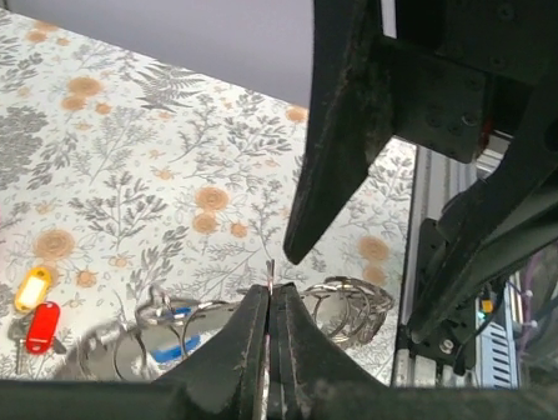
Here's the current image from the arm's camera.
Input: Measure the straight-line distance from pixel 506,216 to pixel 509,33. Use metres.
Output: It comes to 0.057 metres.
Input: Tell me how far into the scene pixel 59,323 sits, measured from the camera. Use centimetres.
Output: Roughly 44.0 centimetres.
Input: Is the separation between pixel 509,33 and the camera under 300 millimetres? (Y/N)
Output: Y.
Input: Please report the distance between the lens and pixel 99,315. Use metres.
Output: Approximately 0.453 metres.
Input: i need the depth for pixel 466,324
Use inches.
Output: It's 20.5 inches away.
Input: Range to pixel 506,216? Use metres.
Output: 0.143 metres or so.
